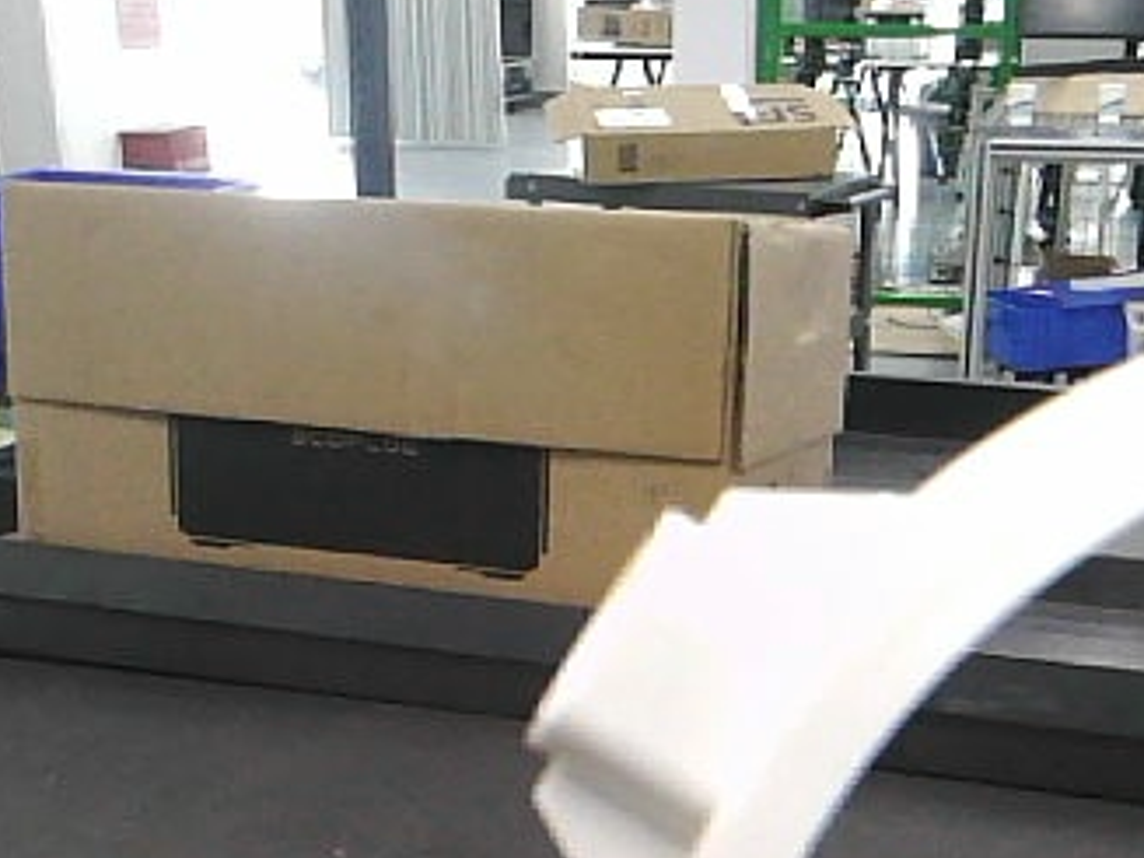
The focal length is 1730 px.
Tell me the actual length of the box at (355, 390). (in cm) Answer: Around 50.4 centimetres
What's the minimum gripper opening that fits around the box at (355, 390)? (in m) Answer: Around 0.218 metres
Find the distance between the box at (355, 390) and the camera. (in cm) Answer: Around 99.3 centimetres
